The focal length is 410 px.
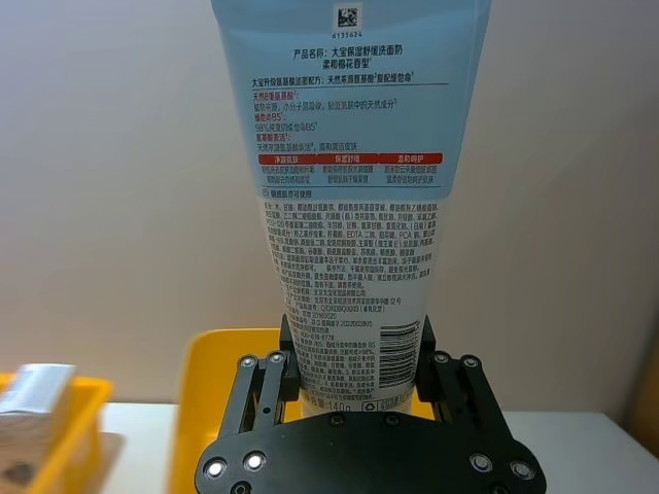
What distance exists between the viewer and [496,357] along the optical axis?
496 millimetres

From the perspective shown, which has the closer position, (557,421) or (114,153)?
(114,153)

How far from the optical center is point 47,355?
0.42 metres

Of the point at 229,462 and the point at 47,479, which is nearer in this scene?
the point at 229,462

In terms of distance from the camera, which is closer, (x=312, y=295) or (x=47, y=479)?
(x=312, y=295)

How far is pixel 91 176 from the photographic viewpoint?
382 mm

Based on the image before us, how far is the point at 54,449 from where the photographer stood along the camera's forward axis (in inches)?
11.79

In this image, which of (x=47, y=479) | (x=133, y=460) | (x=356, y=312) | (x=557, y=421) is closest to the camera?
(x=356, y=312)

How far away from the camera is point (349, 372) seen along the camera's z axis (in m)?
0.14

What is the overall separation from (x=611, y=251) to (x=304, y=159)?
19.56 inches

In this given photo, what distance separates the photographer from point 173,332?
1.431 ft

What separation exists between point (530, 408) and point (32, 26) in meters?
0.68

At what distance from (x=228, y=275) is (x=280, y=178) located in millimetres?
331

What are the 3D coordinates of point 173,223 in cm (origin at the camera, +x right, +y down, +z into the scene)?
(-15.8, -2.3, 40.5)

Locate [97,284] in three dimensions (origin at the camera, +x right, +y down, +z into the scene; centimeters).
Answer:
(-23.9, 3.8, 41.1)

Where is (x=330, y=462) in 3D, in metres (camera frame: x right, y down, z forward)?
(0.000, 0.058, 0.108)

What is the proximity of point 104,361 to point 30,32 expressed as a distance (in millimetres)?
322

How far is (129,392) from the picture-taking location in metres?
0.45

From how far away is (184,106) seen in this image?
37.7cm

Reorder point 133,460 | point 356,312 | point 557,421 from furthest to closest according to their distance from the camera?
point 557,421 → point 133,460 → point 356,312

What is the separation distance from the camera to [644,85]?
422 mm

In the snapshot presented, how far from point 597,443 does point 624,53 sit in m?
0.44

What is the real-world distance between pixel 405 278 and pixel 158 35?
1.157 feet
